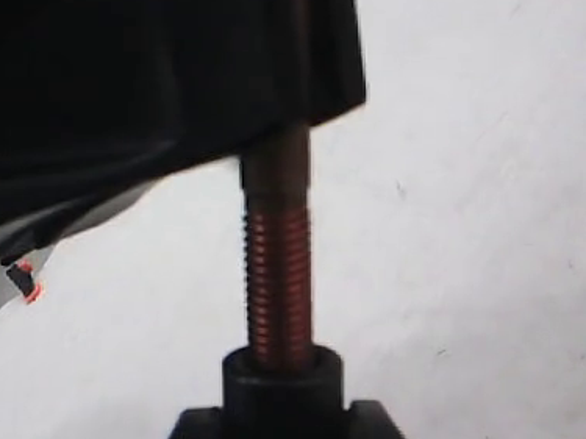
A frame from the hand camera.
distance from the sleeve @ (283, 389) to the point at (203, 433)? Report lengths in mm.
~14 millimeters
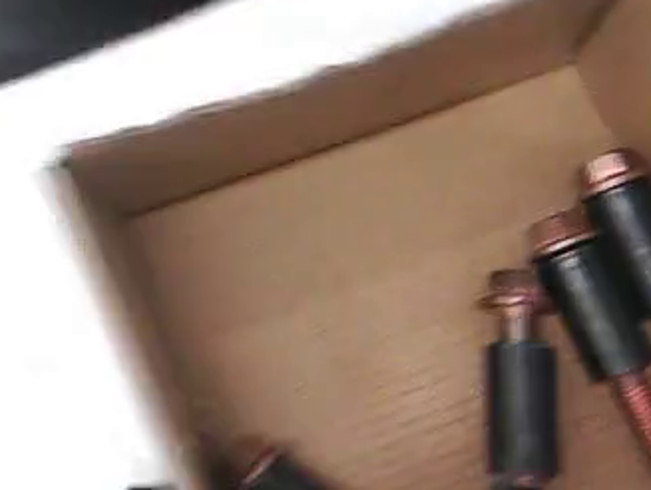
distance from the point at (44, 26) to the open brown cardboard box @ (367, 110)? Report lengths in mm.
~93 millimeters
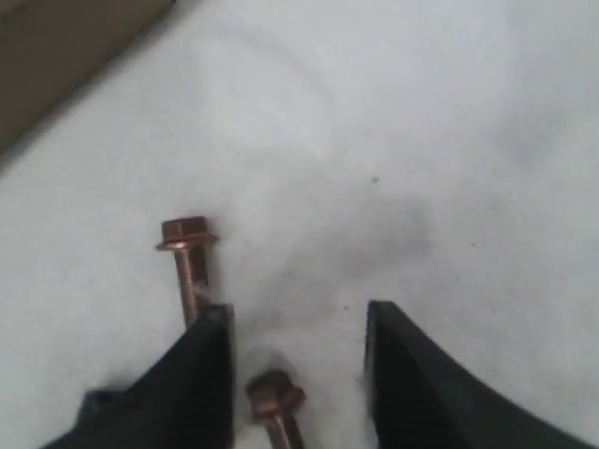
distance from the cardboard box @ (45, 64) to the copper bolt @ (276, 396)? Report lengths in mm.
~126 millimeters
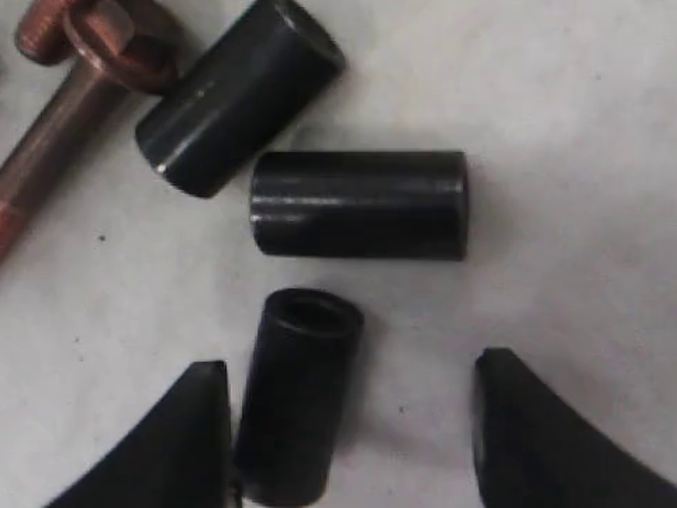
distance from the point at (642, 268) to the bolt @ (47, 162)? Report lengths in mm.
~104 millimeters
